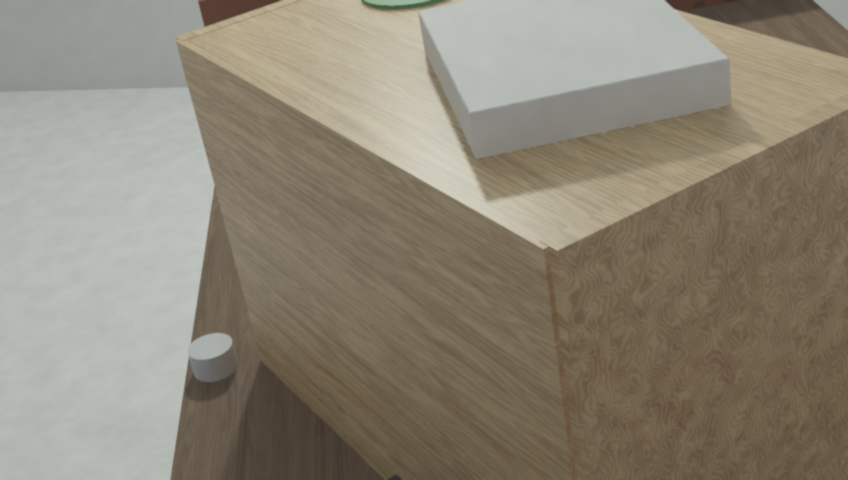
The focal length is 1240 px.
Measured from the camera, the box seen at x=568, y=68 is 773 mm away.
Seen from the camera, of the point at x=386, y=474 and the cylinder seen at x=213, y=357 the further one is the cylinder seen at x=213, y=357.
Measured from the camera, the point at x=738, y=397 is 772 mm away.
